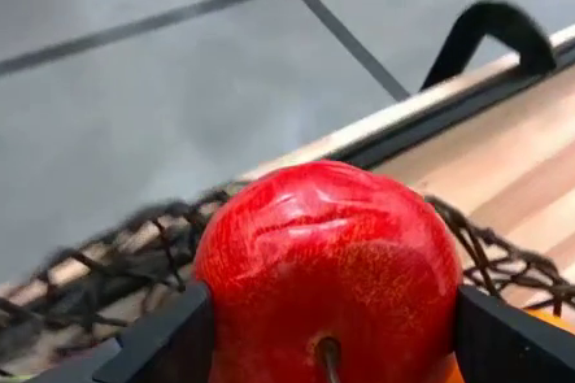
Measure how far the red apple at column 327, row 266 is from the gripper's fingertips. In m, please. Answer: About 0.021 m.
